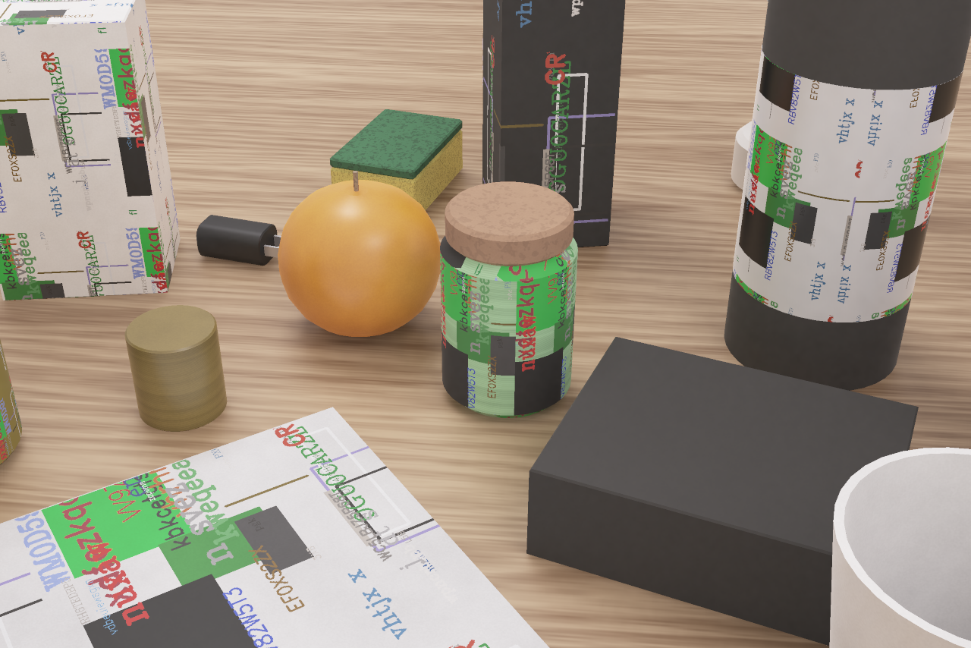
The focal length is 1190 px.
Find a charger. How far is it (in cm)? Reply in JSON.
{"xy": [237, 240], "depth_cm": 67.5}
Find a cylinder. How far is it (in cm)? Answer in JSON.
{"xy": [177, 367], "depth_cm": 53.2}
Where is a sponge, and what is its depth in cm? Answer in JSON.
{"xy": [403, 153], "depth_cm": 73.2}
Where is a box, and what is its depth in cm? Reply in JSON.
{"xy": [708, 482], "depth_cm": 45.3}
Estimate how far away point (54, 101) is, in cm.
59.3
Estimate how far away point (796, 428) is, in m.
0.482
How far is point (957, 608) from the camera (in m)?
0.399
